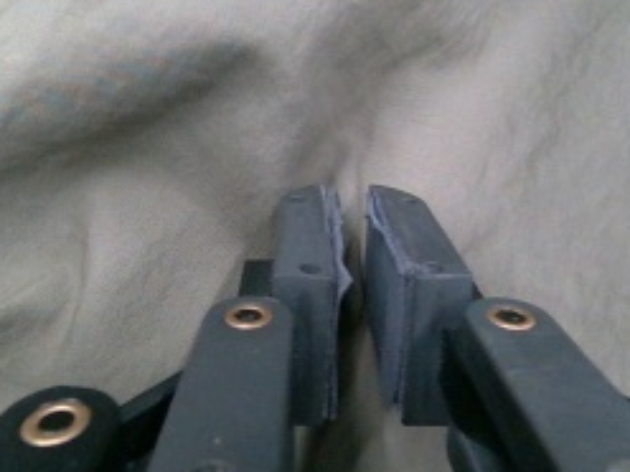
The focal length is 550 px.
How far does the camera sit from the surface at (334, 135)? A rough figure will do.
Around 5 inches.
Give me the range from the camera to the surface at (49, 290). A rough figure will do.
Around 5 inches.
Let me know whether the surface at (77, 260) is farther from the camera than 2 inches.
Yep.
How far away does the surface at (504, 227) sit from the point where this was shot? A rough figure will do.
Around 5 inches.
